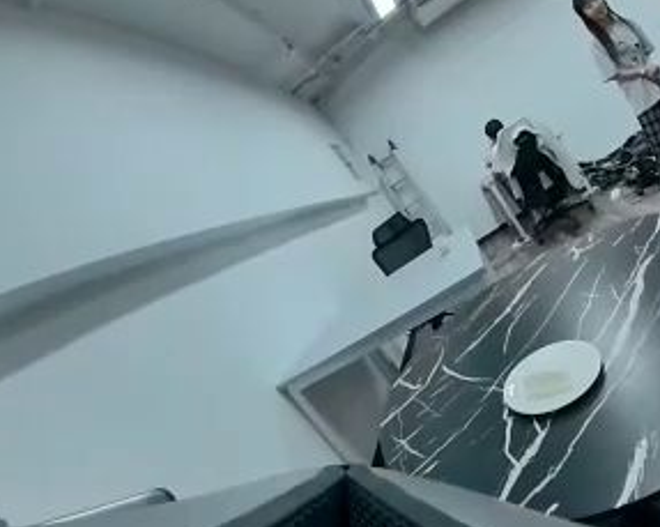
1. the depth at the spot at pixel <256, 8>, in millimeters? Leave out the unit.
2736
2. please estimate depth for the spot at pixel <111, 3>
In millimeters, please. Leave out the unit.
1744
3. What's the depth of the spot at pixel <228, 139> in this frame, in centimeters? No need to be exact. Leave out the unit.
220
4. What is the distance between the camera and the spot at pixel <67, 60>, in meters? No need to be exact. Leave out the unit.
1.38
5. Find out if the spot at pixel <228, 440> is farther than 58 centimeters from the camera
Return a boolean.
True
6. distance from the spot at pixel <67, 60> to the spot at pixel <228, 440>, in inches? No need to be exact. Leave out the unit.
74
